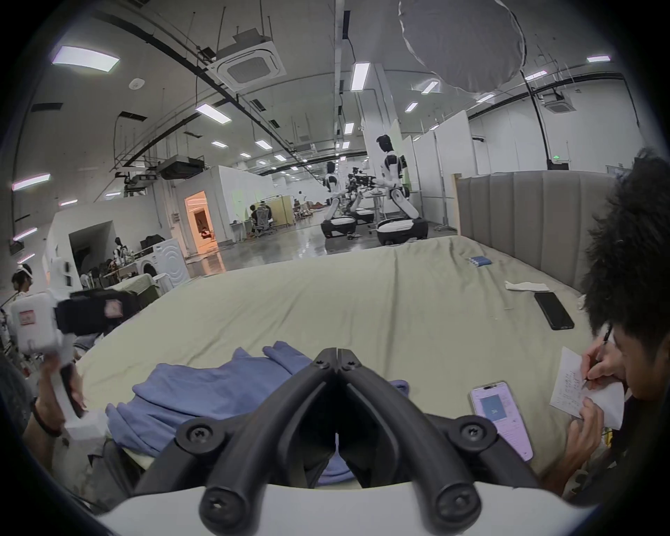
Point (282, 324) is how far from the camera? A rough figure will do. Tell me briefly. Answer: 526 mm.
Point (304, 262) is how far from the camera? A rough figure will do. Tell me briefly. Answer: 1079 mm.
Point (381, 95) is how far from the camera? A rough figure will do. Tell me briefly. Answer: 4607 mm.
